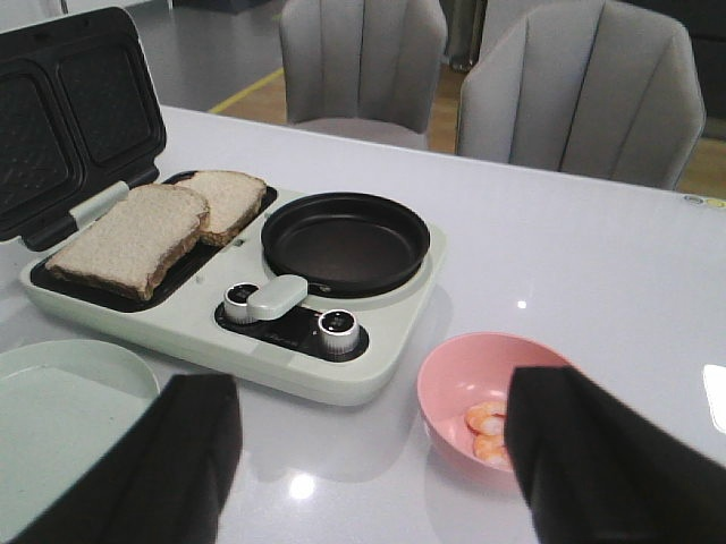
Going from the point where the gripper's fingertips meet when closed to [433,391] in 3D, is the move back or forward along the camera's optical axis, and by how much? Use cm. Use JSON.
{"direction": "forward", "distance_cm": 30.4}

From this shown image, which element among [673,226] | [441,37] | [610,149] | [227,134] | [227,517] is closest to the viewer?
[227,517]

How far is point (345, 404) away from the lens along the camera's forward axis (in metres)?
0.430

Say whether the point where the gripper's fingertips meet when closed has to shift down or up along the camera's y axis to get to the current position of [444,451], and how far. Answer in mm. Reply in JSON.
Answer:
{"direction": "down", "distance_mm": 100}

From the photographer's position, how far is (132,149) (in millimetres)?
632

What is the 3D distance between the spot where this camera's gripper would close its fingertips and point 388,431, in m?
0.347

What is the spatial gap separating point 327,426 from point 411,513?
0.310ft

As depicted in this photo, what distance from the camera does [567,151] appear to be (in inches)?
49.97

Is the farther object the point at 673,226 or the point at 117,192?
the point at 673,226

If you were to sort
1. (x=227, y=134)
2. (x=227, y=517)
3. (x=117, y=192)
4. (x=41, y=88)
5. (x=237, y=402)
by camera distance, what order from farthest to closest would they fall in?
1. (x=227, y=134)
2. (x=117, y=192)
3. (x=41, y=88)
4. (x=227, y=517)
5. (x=237, y=402)

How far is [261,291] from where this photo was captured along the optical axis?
1.406ft

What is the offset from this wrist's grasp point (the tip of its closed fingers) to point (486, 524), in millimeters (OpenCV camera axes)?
(83, 150, 269)

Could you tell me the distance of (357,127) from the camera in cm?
175.3

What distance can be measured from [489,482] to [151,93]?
0.544 m

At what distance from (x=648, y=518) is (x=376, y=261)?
0.468 meters

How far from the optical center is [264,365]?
0.427 m

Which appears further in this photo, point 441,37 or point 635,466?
point 441,37

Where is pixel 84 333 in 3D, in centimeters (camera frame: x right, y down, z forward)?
(-25.9, 7.0, 52.8)

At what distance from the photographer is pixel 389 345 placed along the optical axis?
442 mm

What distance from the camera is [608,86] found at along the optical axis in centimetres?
118.5

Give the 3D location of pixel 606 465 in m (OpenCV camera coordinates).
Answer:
(0.038, 0.032, 0.086)

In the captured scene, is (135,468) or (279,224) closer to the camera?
(135,468)

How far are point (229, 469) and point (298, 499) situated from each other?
0.319 m

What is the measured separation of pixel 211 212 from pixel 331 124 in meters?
1.254

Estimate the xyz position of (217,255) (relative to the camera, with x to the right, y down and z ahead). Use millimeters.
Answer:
(-137, -3, 535)

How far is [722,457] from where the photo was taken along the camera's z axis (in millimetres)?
439

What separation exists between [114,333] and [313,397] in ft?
0.617
